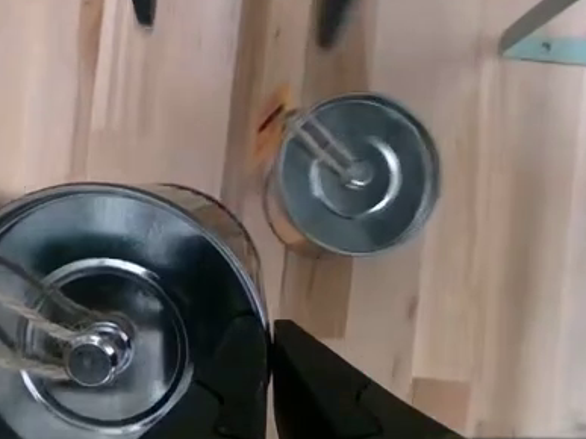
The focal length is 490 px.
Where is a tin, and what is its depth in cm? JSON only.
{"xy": [347, 209], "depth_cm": 22.4}
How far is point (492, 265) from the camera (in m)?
0.306
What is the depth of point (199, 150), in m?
0.311
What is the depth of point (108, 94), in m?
0.313
